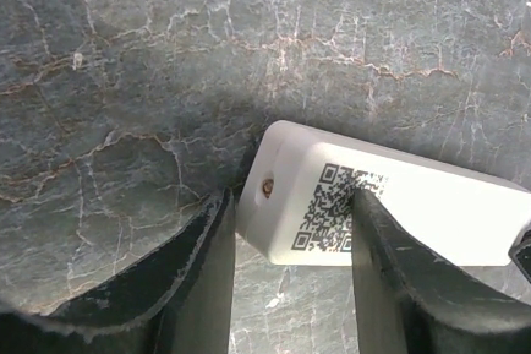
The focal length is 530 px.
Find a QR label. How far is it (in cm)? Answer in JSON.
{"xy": [323, 235], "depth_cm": 14.7}
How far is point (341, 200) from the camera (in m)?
0.146
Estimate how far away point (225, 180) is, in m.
0.150
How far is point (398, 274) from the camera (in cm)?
8.6
